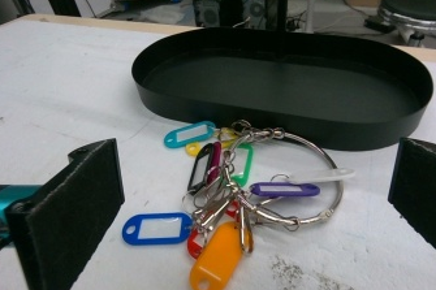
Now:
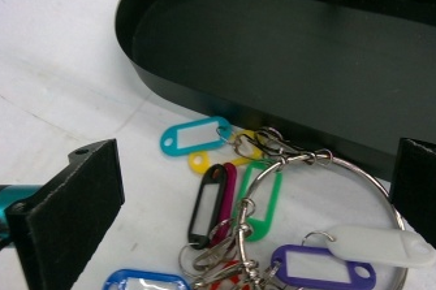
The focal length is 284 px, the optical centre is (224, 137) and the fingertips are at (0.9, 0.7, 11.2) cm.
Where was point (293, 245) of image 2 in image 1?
[264, 182]
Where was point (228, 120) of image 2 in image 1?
[213, 122]
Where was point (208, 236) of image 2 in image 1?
[203, 181]
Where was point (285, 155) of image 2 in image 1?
[253, 131]
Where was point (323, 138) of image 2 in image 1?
[278, 121]
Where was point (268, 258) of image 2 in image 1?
[247, 188]
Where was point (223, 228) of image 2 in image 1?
[214, 172]
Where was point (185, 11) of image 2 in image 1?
[178, 70]
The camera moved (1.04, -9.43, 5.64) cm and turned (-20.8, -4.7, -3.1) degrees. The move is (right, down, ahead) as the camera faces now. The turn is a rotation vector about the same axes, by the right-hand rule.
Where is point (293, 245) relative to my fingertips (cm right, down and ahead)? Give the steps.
Same point in image 1: (264, 182)
Lens distortion: small
Corrected for the turn = (264, 182) rotated by (20.8, 4.7, 3.1) degrees = (289, 80)
Parallax in y = 80 - 245 = -165 px
Pixels from centre = 80 - 137 = -57 px
Depth = (focal length * move down - pixels from centre * move ahead) / parallax = (284 * (-9.43) - (-57) * 5.64) / (-165) = (-2678.12 - (-321.48)) / (-165) = -2356.64 / (-165) = 14.3 cm
Right of the camera = (x - centre x) * depth / focal length = (293 - 224) * 14.3 / 284 = 3.5 cm
Down from the camera = (y - centre y) * depth / focal length = (245 - 137) * 14.3 / 284 = 5.4 cm
From the fingertips = (right, down, depth) - fingertips = (3.5, 5.4, 14.3) - (0.9, 0.7, 11.2) = (2.6, 4.7, 3.1) cm
Between the fingers? no
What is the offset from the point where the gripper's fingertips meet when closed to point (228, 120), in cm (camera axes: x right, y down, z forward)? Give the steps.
Same point in image 1: (213, 122)
Lens distortion: small
Corrected for the turn = (213, 122) rotated by (20.8, 4.7, 3.1) degrees = (241, 12)
Parallax in y = 12 - 120 = -108 px
Pixels from centre = 12 - 137 = -125 px
Depth = (focal length * move down - pixels from centre * move ahead) / parallax = (284 * (-9.43) - (-125) * 5.64) / (-108) = (-2678.12 - (-705)) / (-108) = -1973.12 / (-108) = 18.3 cm
Right of the camera = (x - centre x) * depth / focal length = (228 - 224) * 18.3 / 284 = 0.3 cm
Down from the camera = (y - centre y) * depth / focal length = (120 - 137) * 18.3 / 284 = -1.1 cm
From the fingertips = (right, down, depth) - fingertips = (0.3, -1.1, 18.3) - (0.9, 0.7, 11.2) = (-0.6, -1.8, 7.1) cm
Between the fingers? no
